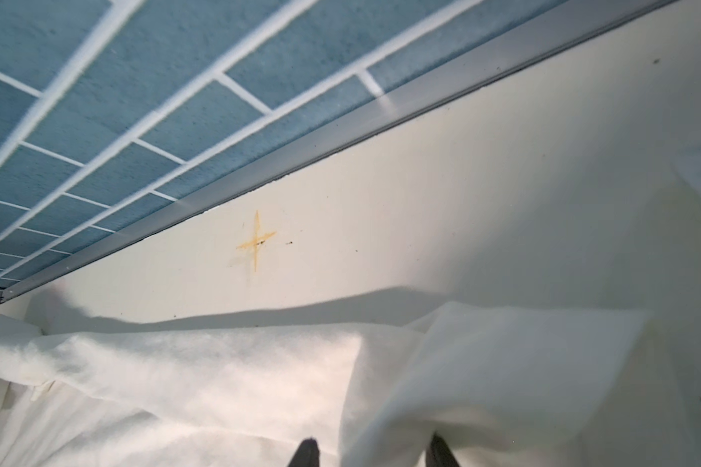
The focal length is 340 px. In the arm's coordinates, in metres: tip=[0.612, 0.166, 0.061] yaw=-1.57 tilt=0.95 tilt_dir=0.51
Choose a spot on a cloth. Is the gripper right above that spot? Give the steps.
Cloth: pixel (140, 438)
Spot straight below the gripper: (422, 435)
Offset right in the picture: about -0.203 m
Offset up in the picture: about -0.015 m
Picture right, in the arm's axes = (cos(yaw), sin(yaw)) = (cos(-1.57), sin(-1.57)) = (0.001, -1.000)
Picture up, in the arm's axes = (-sin(yaw), cos(yaw)) = (1.000, 0.001)
Move = offset right * picture right + offset up * picture up = -0.203 * (0.001, -1.000) + (-0.015) * (1.000, 0.001) = (-0.015, 0.203) m
Goal = tip + move = (0.612, 0.166) + (-0.015, 0.203) = (0.597, 0.369) m
Length of the move = sqrt((-0.015)^2 + 0.203^2) = 0.204 m
Lined up (within 0.02 m)? 0.204 >= 0.02, so no
